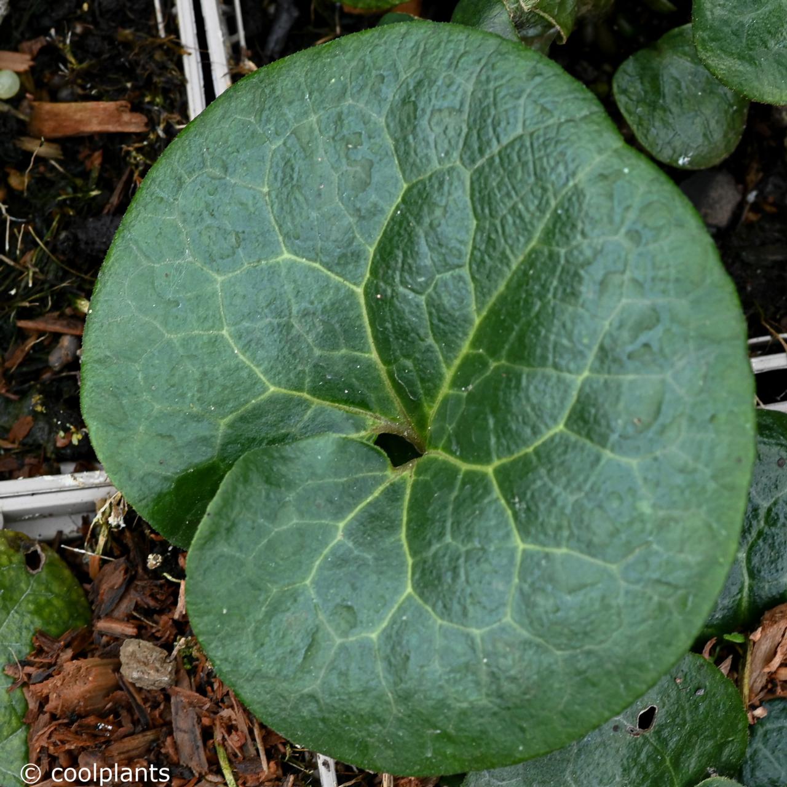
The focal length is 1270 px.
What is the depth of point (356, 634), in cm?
12.9
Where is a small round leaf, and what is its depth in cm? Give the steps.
Position in the image: (679, 104)
Endpoints: (637, 53), (724, 158)
Apparent size = √((724 - 637)² + (158 - 53)²) = 136 px
Real size ≈ 1.7 cm
Depth = focal length · real size / apparent size = 1270 · 1.7 / 136 = 15.9 cm
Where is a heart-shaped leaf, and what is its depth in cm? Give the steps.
Position in the image: (452, 353)
Endpoints: (320, 50), (529, 755)
Apparent size = √((529 - 320)² + (755 - 50)²) = 735 px
Real size ≈ 7.5 cm
Depth = focal length · real size / apparent size = 1270 · 7.5 / 735 = 13.0 cm
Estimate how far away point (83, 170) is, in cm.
17.4
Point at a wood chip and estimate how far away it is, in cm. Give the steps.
Position in the image: (84, 120)
Endpoints: (27, 123), (146, 118)
Apparent size = √((146 - 27)² + (123 - 118)²) = 119 px
Real size ≈ 1.6 cm
Depth = focal length · real size / apparent size = 1270 · 1.6 / 119 = 17.1 cm
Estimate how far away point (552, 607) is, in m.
0.12
